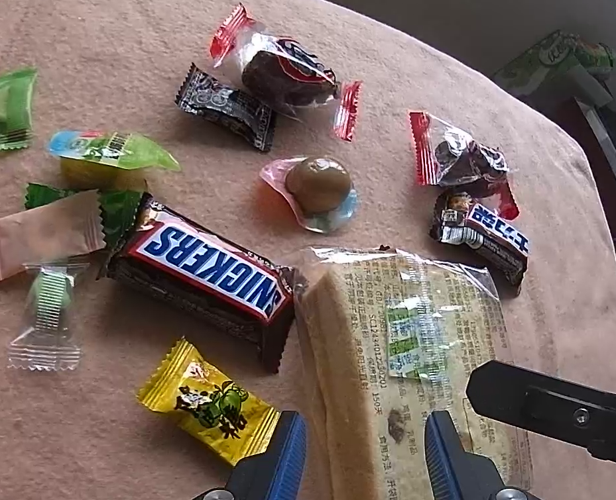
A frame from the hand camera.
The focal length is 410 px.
Input: Depth reading at the spot at pixel <221, 177>? [m] A rough figure will do.
Output: ~0.17 m
Input: which is deeper the spot at pixel <61, 328> or the spot at pixel <359, 179>
Output: The spot at pixel <359, 179>
Input: How much farther away does the spot at pixel <501, 174> sit than the spot at pixel <418, 260>? [m] A rough figure will do.
Output: ~0.07 m
Input: What's the depth of the spot at pixel <303, 76> in this frame? [m] A rough figure will do.
Output: ~0.17 m
Input: camera to the spot at pixel <497, 226> distance pls
[m] A rough figure will do.
Output: ~0.22 m
